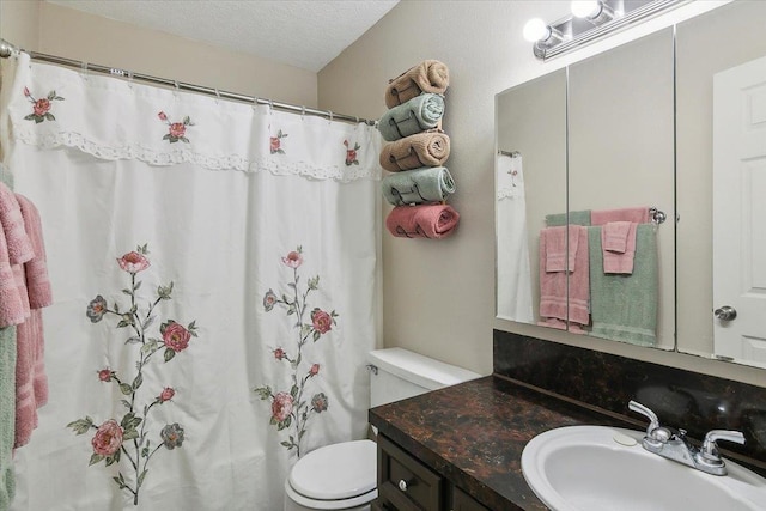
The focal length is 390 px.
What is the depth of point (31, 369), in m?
0.939
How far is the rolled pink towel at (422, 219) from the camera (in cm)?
153.6
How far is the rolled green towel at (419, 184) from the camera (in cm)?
153.8
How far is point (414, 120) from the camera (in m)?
1.507
